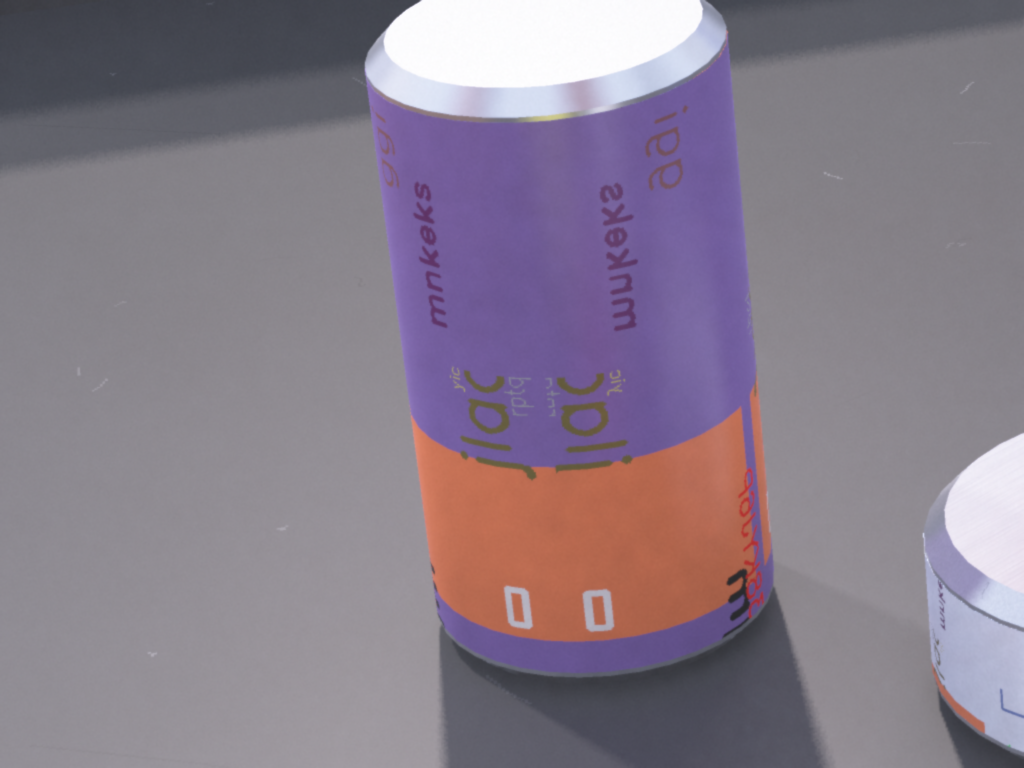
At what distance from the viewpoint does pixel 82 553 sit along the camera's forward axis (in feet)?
2.58

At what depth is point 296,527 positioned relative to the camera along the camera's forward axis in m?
0.79

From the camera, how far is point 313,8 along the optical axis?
1.06 m

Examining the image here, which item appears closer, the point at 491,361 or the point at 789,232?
the point at 491,361

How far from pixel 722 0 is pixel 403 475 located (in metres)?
0.27

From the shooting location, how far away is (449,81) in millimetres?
671

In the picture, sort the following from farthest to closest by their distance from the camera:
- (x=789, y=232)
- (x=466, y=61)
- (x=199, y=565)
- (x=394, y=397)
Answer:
(x=789, y=232) → (x=394, y=397) → (x=199, y=565) → (x=466, y=61)

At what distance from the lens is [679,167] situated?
676 millimetres

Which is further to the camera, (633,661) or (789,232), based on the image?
(789,232)

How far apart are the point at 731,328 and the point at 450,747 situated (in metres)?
0.09

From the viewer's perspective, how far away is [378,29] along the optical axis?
1037 mm

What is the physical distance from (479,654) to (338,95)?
30.4 cm

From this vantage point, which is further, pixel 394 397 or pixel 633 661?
pixel 394 397

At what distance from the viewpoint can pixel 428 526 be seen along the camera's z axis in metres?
0.73

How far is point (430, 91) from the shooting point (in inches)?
26.45

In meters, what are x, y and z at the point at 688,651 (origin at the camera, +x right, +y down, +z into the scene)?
(0.033, 0.050, 0.716)

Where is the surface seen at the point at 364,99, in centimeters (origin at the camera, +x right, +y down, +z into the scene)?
(-3.8, -7.4, 99.3)

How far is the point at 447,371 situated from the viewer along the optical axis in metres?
0.70

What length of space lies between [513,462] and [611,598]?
0.03 meters

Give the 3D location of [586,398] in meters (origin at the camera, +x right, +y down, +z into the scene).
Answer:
(0.013, 0.003, 0.688)

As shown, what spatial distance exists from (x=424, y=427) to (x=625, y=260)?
0.06 meters

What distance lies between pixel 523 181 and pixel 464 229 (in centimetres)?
1.6

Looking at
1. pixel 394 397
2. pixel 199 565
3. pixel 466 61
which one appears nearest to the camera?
pixel 466 61
